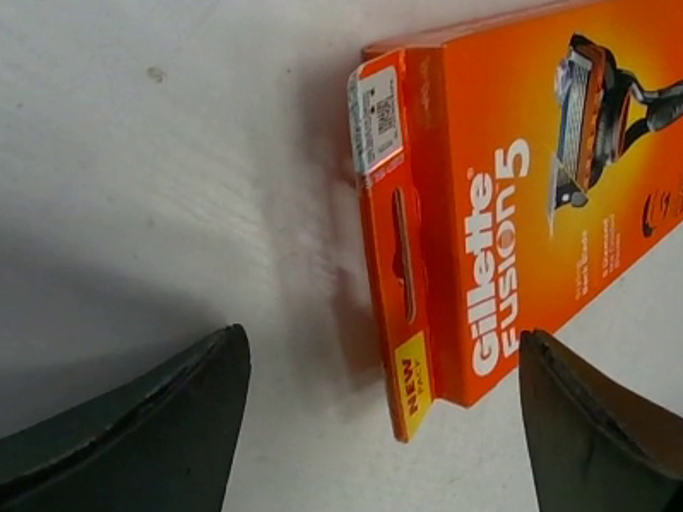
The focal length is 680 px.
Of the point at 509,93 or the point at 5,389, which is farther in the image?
the point at 509,93

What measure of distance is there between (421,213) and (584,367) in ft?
0.206

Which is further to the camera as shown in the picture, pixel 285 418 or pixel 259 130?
pixel 285 418

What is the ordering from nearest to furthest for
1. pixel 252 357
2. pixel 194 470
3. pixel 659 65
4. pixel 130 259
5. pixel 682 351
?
pixel 194 470, pixel 130 259, pixel 252 357, pixel 659 65, pixel 682 351

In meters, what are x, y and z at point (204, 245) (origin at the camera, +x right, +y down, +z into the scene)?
(-0.029, -0.002, 0.146)

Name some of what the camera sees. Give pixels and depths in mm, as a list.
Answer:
- flat orange cardboard razor box (548,187): 193 mm

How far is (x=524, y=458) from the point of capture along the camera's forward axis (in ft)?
0.892

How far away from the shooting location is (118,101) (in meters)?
0.127

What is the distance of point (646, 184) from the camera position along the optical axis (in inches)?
9.42

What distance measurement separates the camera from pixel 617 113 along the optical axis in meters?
0.212

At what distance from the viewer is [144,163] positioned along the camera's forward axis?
0.133m

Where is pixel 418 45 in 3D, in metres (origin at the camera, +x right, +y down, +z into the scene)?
(0.018, -0.047, 0.151)

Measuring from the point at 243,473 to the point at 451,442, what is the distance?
0.293ft

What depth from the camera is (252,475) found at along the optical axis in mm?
168

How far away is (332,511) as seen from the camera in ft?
0.631

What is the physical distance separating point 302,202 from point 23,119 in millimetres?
63

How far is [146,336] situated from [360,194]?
53mm

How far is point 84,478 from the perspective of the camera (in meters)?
0.078
